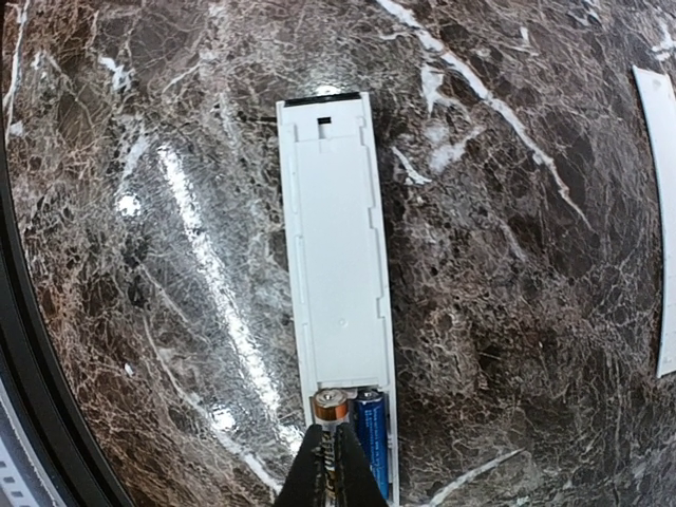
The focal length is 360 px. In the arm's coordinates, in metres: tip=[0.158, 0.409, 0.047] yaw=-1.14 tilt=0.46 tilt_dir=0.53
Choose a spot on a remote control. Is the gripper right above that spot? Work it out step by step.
Remote control: at (336, 243)
Spot straight below the gripper: (330, 433)
Error right in the image ~ 0.001 m
Error up in the image ~ 0.056 m
Image right, in the arm's axes = (cos(yaw), sin(yaw)) = (cos(-1.14), sin(-1.14)) = (0.418, -0.909)
Image up, in the arm's axes = (-sin(yaw), cos(yaw)) = (0.909, 0.418)
Move = error right * image right + error up * image up = 0.001 * (0.418, -0.909) + 0.056 * (0.909, 0.418) = (0.051, 0.022) m
Target = tip + move = (0.158, 0.409) + (0.051, 0.022) = (0.209, 0.431) m
Distance to move = sqrt(0.051**2 + 0.022**2) = 0.056 m
Lined up (within 0.02 m)? 0.056 >= 0.02, so no
